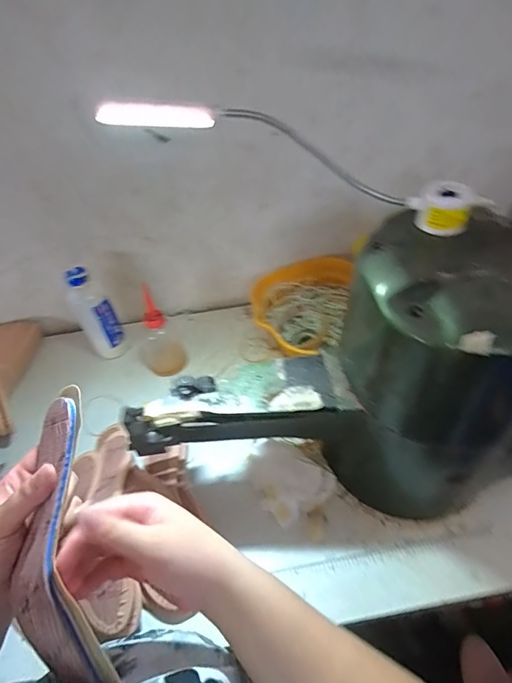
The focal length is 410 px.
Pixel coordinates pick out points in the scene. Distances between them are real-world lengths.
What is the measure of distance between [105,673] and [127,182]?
2.004ft

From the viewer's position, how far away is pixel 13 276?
0.693 meters

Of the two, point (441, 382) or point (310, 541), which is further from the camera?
point (310, 541)

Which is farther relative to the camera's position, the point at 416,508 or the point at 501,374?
the point at 416,508

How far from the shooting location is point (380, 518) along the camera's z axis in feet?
1.737

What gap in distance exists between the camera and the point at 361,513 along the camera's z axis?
0.535 metres

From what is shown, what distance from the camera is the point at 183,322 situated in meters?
0.775

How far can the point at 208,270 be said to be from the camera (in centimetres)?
75.2

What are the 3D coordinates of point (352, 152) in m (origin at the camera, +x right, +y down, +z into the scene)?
(0.146, -0.286, 0.625)

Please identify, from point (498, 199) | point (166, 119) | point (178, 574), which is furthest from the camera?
point (498, 199)

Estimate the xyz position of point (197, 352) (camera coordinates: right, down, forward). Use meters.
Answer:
(-0.102, 0.020, 0.719)

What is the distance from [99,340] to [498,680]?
0.926 meters

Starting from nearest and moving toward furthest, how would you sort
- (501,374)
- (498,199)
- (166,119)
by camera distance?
(166,119) < (501,374) < (498,199)

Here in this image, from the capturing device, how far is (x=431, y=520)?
0.521 meters

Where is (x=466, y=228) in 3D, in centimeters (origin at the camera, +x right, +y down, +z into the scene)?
(18.6, -10.0, 36.4)

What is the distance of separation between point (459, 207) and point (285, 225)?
1.301 ft

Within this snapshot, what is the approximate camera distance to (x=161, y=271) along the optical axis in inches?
28.63

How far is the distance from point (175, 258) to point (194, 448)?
0.327 metres

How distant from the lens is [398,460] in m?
0.447

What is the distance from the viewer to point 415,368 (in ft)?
1.194

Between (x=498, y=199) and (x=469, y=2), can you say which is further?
(x=498, y=199)

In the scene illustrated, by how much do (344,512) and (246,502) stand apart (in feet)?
0.424

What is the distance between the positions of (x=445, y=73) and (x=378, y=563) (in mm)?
637
